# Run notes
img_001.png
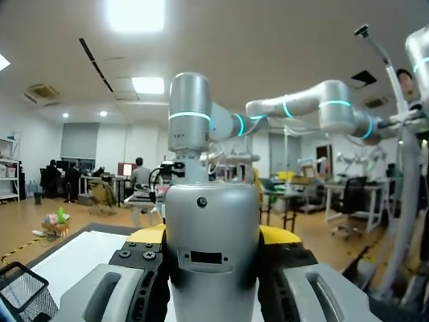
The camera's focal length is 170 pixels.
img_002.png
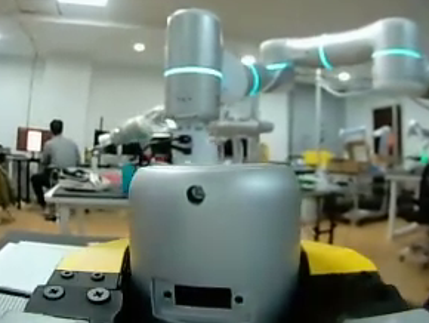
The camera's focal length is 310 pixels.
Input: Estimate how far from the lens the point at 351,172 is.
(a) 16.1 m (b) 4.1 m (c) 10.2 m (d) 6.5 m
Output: (b) 4.1 m
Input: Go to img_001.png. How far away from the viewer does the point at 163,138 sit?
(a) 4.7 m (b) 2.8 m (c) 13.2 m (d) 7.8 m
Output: (a) 4.7 m
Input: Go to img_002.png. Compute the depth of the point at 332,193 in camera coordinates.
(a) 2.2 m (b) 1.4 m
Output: (a) 2.2 m
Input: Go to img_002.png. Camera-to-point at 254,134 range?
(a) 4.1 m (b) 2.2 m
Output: (b) 2.2 m
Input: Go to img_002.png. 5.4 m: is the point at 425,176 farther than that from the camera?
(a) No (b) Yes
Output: (a) No
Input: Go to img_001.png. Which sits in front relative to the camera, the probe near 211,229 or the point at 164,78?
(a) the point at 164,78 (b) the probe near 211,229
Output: (b) the probe near 211,229
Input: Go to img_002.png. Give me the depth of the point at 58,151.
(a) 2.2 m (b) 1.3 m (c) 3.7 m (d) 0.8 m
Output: (c) 3.7 m
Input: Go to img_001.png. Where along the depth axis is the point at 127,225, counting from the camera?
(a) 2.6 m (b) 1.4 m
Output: (a) 2.6 m
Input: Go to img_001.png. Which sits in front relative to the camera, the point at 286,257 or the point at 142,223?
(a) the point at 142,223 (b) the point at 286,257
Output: (b) the point at 286,257
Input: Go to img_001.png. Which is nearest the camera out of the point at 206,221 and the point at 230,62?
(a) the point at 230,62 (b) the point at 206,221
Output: (b) the point at 206,221
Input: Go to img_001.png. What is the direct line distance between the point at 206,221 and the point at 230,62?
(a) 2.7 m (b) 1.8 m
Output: (a) 2.7 m
